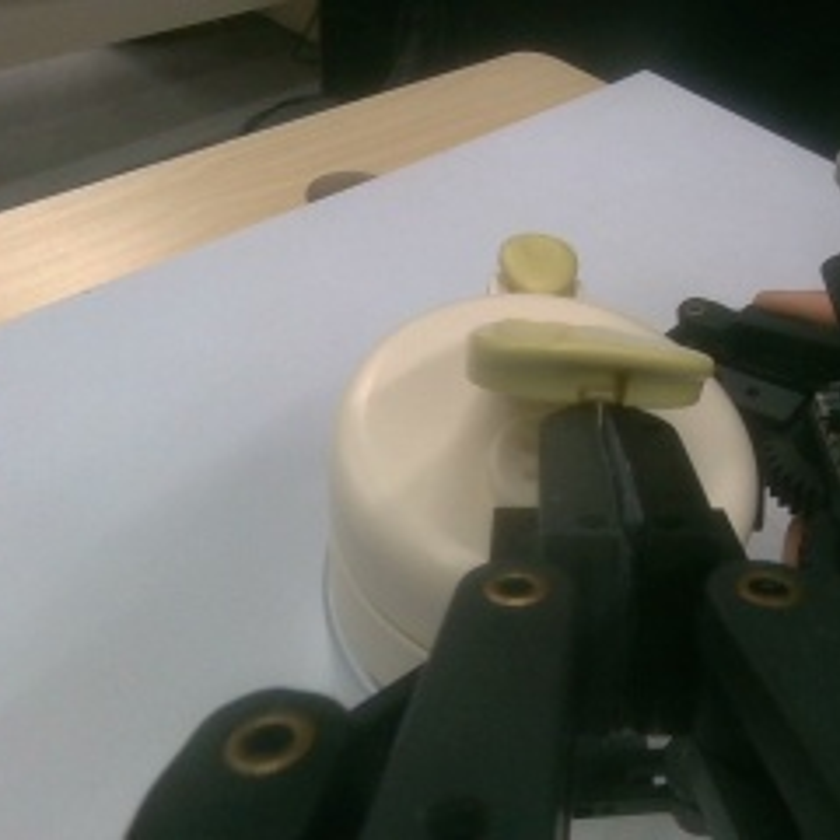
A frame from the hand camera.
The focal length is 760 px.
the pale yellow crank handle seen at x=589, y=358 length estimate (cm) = 3.2
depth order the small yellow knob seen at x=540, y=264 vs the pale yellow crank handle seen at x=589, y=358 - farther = small yellow knob
